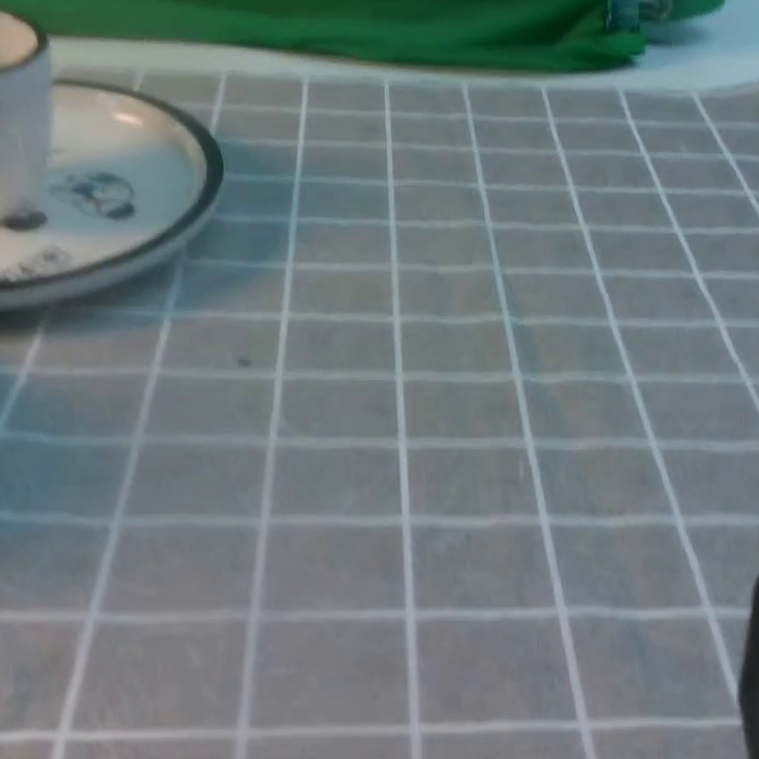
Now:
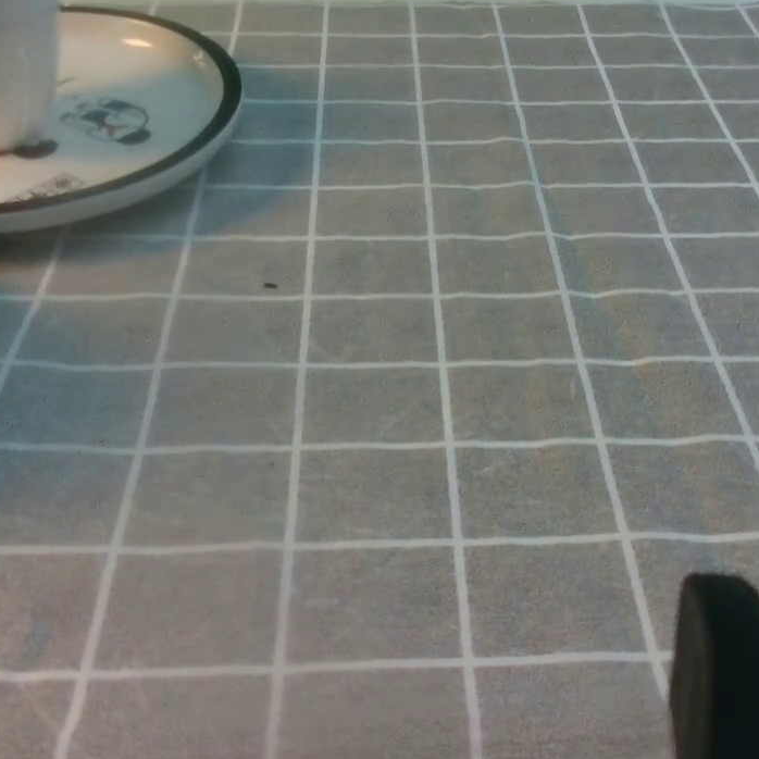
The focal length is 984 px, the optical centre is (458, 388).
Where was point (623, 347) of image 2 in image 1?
[569, 429]
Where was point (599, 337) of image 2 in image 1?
[548, 420]
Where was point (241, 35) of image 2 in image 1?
[224, 108]
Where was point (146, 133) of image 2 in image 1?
[131, 208]
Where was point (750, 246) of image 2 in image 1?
[690, 335]
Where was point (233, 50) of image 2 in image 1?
[215, 125]
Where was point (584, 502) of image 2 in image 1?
[527, 578]
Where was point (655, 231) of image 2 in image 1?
[603, 318]
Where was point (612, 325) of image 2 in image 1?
[560, 408]
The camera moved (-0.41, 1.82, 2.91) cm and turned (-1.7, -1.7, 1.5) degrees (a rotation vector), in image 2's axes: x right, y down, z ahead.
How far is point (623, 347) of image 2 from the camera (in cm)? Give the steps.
Same point in image 1: (569, 429)
Lens distortion: small
With the camera's turn undone = (569, 429) rotated by (1.7, 1.7, -1.5) degrees = (599, 397)
Disparity in y = 397 - 347 = 50 px
Pixels from centre = 397 - 388 = 9 px
Depth = (focal length · move down - pixels from centre · move ahead) / disparity = (984 · 1.82 - 9 · 2.91) / 50 = (1790.88 - 26.19) / 50 = 1764.69 / 50 = 35.3 cm
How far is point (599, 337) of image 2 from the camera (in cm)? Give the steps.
Same point in image 1: (548, 420)
Lens distortion: small
With the camera's turn undone = (548, 420) rotated by (1.7, 1.7, -1.5) degrees = (578, 388)
Disparity in y = 388 - 337 = 51 px
Pixels from centre = 388 - 388 = 0 px
Depth = (focal length · move down - pixels from centre · move ahead) / disparity = (984 · 1.82 - 0 · 2.91) / 51 = (1790.88 - 0) / 51 = 1790.88 / 51 = 35.1 cm
